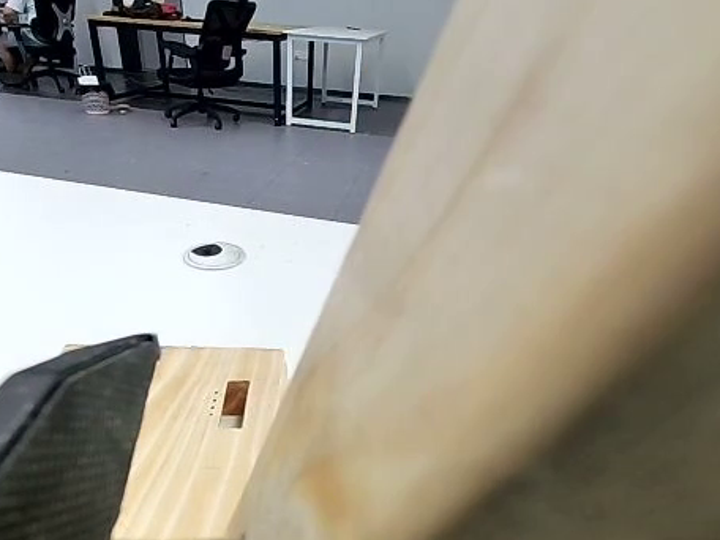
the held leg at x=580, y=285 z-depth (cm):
5.0
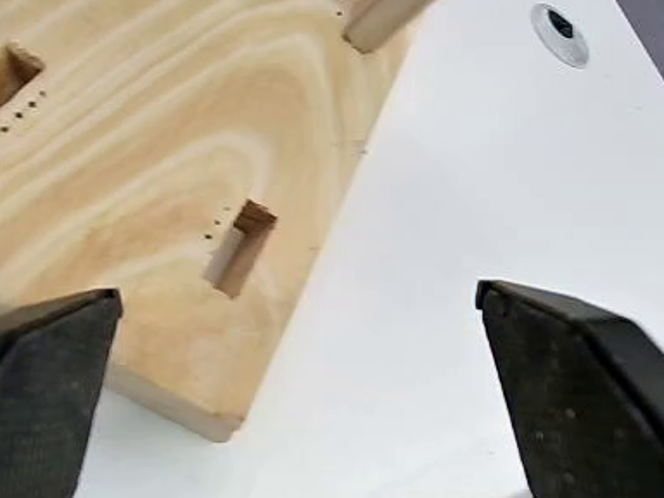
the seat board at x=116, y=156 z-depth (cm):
15.0
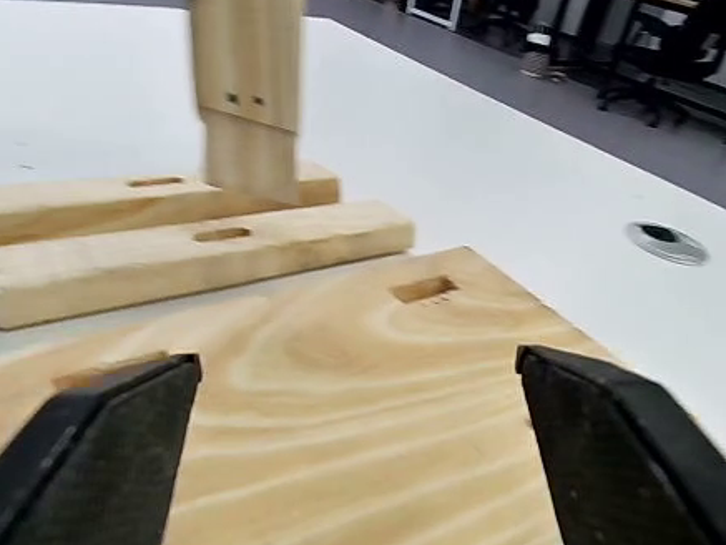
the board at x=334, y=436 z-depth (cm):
15.5
